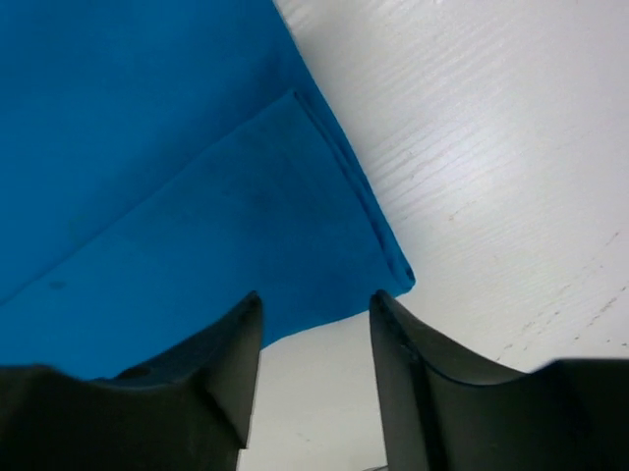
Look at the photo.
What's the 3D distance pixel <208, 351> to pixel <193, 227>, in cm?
11.3

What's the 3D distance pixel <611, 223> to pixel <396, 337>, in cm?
15.9

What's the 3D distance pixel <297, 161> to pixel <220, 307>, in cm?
9.7

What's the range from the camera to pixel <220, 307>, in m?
0.216

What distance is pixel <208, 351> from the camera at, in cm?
8.7

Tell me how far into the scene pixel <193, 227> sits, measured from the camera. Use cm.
18.9

